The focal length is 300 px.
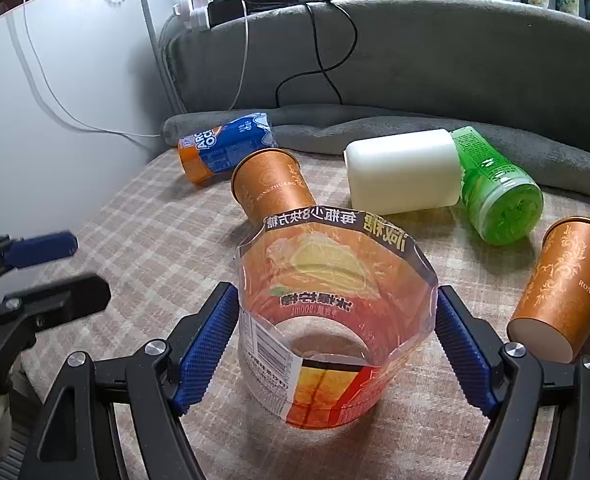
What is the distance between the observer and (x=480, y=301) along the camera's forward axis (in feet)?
0.60

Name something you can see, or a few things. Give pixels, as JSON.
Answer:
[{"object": "clear orange cup", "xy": [330, 320]}]

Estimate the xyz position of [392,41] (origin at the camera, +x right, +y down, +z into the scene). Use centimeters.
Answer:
(10.5, -22.4, 27.0)

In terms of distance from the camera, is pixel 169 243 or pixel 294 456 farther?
pixel 169 243

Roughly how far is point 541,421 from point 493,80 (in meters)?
0.32

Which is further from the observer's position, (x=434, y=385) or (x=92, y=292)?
(x=434, y=385)

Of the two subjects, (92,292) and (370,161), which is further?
(370,161)

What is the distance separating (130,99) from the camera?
18.19 inches

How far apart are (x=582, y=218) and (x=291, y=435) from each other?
0.23 metres

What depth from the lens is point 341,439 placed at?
0.14 m

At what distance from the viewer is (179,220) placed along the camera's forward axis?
331 millimetres

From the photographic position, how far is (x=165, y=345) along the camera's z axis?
0.253 feet

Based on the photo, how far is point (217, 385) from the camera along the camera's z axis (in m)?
0.18

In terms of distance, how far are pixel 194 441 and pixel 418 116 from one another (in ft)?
1.26

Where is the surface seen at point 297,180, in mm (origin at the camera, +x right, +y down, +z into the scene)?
(2, -50, 249)

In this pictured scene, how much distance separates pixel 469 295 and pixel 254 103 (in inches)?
15.95

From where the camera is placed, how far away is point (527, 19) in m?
0.17

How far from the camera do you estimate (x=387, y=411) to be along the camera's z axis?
0.15 meters
